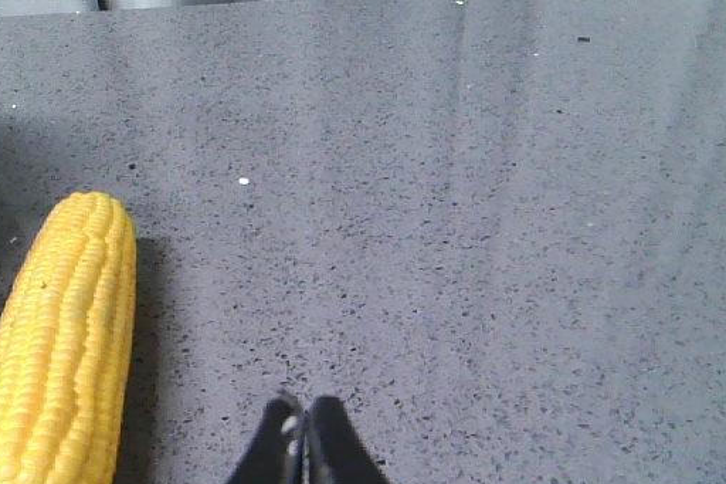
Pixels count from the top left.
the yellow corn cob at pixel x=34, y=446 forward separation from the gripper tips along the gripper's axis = 0.07 metres
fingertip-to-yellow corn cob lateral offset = left by 0.08 metres
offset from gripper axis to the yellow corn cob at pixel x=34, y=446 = left by 0.08 metres and down by 0.05 metres
